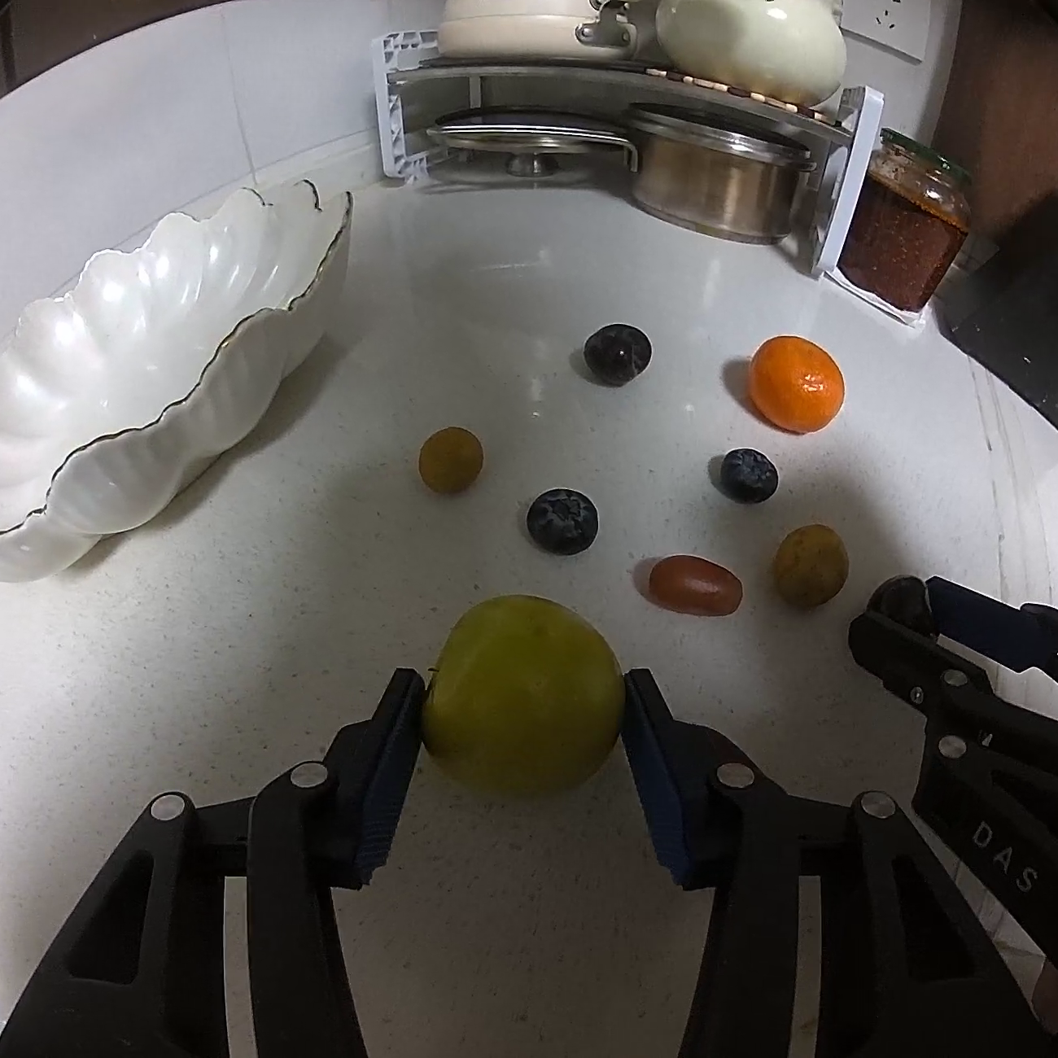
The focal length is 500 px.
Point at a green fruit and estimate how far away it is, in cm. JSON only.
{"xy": [523, 692], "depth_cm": 9.3}
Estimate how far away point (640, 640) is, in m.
0.146
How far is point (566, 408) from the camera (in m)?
0.200
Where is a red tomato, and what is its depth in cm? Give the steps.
Position in the image: (694, 584)
Edges: (691, 613), (701, 557)
Size in the image = sqrt((701 - 691)^2 + (613 - 557)^2) = 57 px
Actual size ≈ 1.7 cm
Distance = focal length * actual size / size in the image = 500 * 1.7 / 57 = 14.9 cm
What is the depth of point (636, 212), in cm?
34.0
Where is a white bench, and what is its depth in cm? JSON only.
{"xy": [202, 717], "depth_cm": 13.0}
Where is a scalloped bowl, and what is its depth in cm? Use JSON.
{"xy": [120, 391], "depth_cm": 21.1}
